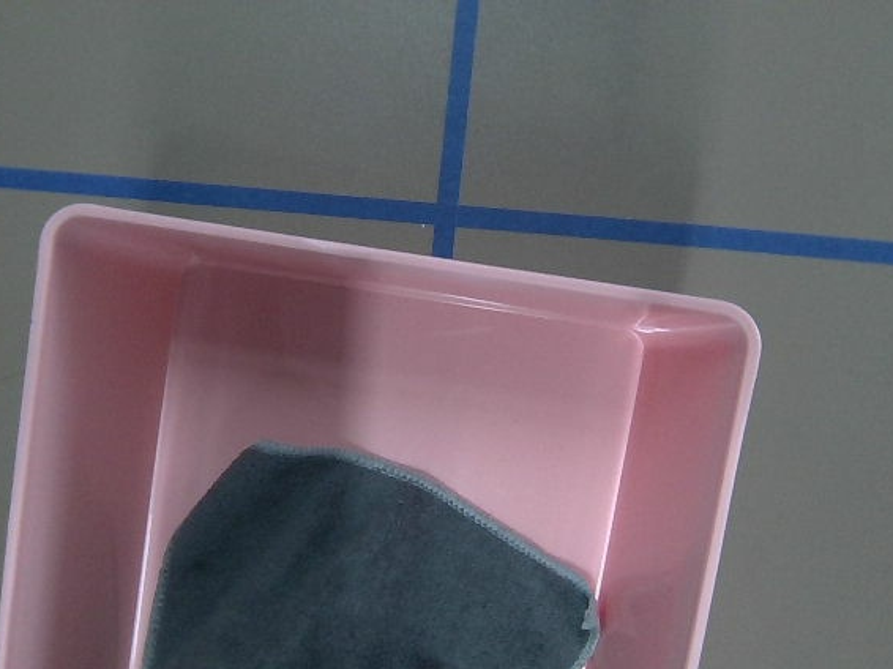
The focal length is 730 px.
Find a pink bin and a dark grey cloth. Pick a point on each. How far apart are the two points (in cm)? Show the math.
Pink bin: at (578, 406), depth ≈ 33.8 cm
Dark grey cloth: at (347, 614), depth ≈ 33.8 cm
Difference in the image plane ≈ 14.4 cm
Depth difference = 33.8 - 33.8 = 0.0 cm
Total distance = sqrt(difference in the image plane^2 + depth difference^2) = sqrt(14.4^2 + 0.0^2) = 14.4 cm
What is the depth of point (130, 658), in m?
0.37
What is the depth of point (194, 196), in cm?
34.7
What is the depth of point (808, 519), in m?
0.34
